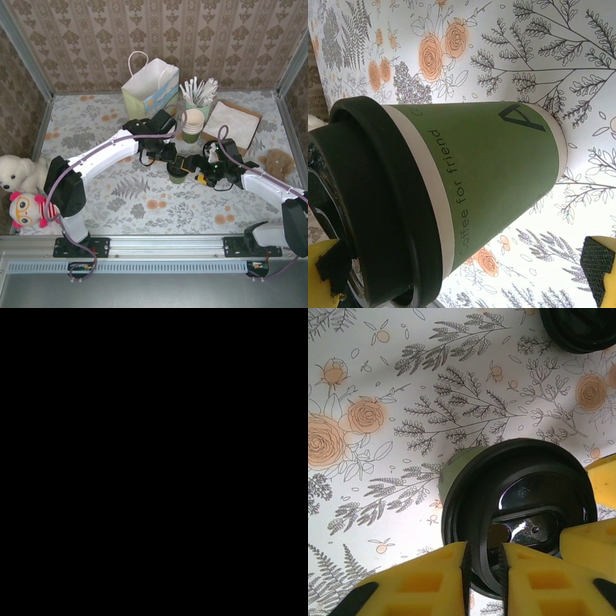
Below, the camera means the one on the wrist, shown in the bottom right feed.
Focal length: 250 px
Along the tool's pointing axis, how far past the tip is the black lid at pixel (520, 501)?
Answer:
3 cm
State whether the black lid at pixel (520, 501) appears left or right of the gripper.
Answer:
right
